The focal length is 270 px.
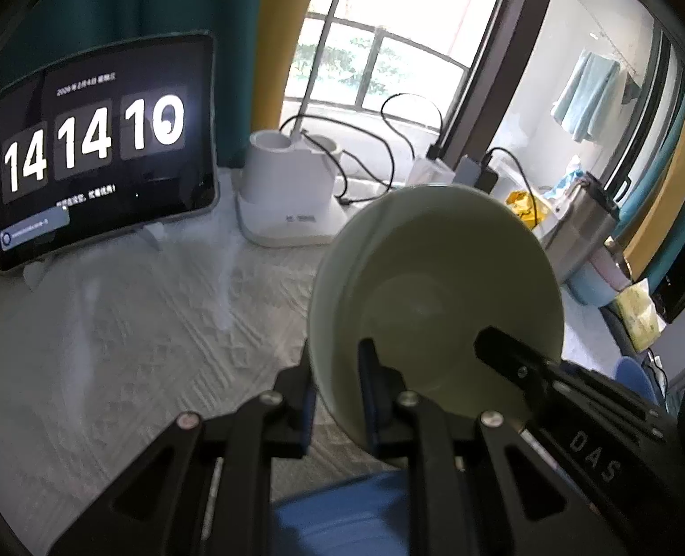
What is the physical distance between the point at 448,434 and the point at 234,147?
298 mm

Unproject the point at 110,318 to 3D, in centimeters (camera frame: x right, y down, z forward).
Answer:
(-15.9, 2.8, 13.6)

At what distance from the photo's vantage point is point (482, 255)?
130mm

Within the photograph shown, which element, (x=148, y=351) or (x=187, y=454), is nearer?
(x=187, y=454)

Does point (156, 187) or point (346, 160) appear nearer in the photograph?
point (156, 187)

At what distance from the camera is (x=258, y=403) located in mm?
74

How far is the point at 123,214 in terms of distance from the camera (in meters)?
0.168

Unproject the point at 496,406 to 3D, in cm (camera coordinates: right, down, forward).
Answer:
(7.8, 6.5, 11.1)

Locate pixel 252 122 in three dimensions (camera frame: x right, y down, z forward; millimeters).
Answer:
(-94, -164, 242)

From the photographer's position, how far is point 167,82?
0.489ft

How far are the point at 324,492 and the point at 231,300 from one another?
0.140m

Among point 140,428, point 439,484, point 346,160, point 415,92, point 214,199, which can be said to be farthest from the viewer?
point 415,92

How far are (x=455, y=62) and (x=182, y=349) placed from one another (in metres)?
2.290

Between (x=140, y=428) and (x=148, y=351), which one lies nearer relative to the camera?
(x=140, y=428)

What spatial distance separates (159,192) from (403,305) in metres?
0.209

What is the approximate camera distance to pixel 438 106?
1.733 metres

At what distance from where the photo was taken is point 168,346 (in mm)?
143

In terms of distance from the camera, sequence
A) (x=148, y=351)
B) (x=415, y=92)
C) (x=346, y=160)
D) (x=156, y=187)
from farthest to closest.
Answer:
(x=415, y=92)
(x=346, y=160)
(x=156, y=187)
(x=148, y=351)

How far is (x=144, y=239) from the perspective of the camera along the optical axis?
184 millimetres

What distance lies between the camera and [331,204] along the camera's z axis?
10.74 inches

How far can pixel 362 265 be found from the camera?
13.1 cm

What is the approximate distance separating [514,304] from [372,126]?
1.810 meters

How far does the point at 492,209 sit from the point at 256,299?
0.522 ft
